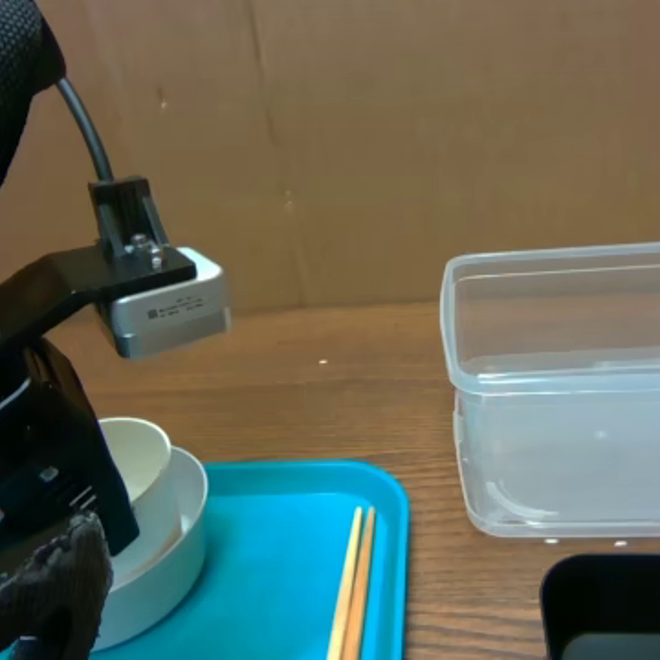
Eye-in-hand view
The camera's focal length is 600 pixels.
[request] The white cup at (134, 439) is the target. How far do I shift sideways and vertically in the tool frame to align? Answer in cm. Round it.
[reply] Left by 13 centimetres and down by 11 centimetres
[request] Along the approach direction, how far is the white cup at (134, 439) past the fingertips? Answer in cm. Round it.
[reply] 18 centimetres
